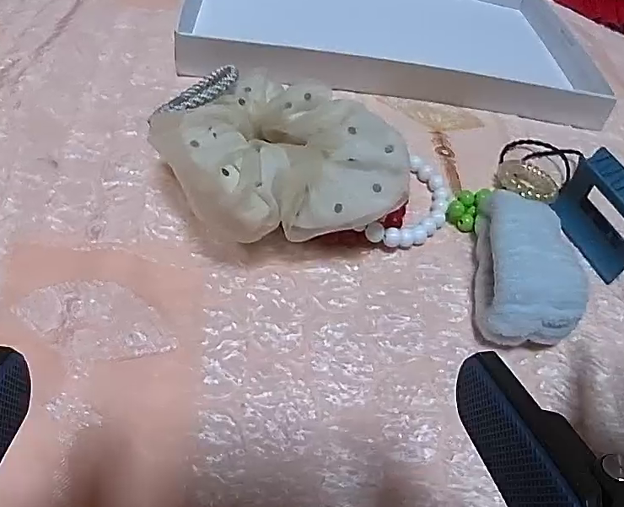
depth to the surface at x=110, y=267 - 22.9 cm
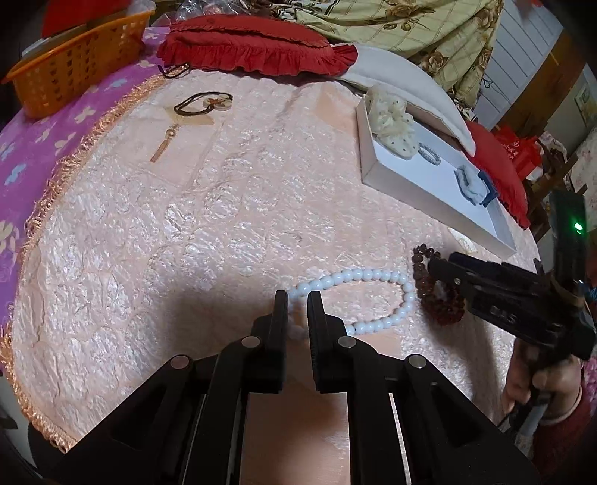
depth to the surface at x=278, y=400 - 11.4 cm
